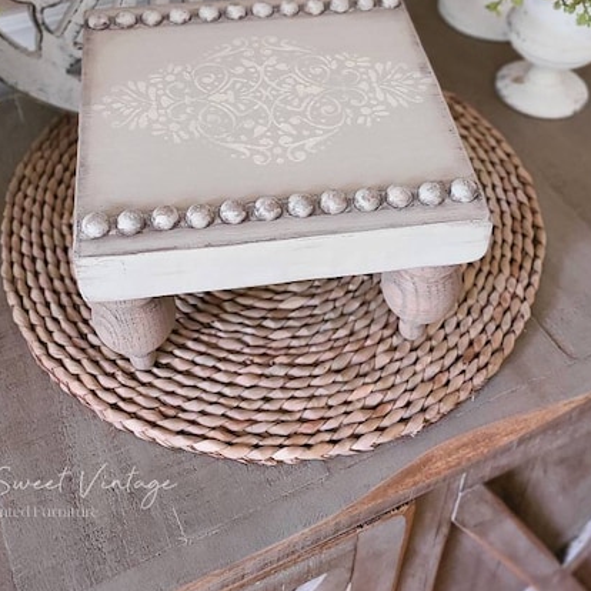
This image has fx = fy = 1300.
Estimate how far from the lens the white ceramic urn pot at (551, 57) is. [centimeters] 106.6
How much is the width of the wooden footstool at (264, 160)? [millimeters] 250
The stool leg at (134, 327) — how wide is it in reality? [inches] 2.0
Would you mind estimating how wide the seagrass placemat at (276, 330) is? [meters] 0.351
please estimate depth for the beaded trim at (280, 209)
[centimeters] 80.3
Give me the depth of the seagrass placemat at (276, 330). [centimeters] 92.9
